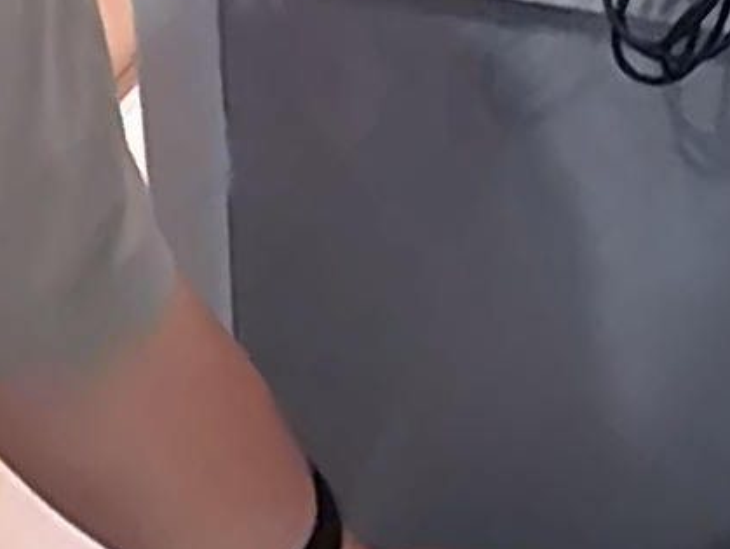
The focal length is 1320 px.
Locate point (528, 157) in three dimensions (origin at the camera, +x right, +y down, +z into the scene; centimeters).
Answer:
(6.6, -4.7, 53.4)

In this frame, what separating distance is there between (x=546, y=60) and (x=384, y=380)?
7.36 inches

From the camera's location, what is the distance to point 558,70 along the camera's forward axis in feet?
1.601

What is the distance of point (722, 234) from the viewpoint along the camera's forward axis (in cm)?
53.1

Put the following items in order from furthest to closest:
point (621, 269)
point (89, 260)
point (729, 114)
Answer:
1. point (621, 269)
2. point (729, 114)
3. point (89, 260)

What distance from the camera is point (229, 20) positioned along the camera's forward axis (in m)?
0.526

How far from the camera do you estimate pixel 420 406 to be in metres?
0.615

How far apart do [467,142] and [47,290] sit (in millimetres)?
242

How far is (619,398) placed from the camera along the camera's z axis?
606 mm

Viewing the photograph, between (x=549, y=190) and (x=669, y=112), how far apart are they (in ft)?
0.231

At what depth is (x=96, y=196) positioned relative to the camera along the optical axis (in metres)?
0.349

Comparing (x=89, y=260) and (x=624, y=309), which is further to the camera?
(x=624, y=309)

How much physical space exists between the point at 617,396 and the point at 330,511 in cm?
17.7

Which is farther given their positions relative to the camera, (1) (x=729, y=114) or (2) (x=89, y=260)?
(1) (x=729, y=114)

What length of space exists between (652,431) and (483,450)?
0.081m

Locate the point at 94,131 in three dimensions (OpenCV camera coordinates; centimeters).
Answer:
(-7.1, -3.8, 34.8)

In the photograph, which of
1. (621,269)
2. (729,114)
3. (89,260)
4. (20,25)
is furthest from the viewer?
(621,269)

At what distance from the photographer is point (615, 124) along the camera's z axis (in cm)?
50.5

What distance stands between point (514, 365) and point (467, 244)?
0.064 m

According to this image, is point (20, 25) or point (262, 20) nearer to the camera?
point (20, 25)

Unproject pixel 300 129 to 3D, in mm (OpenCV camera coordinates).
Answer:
(-27, -61, 554)

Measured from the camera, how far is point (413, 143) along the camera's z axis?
21.42 inches

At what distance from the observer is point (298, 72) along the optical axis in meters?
0.535
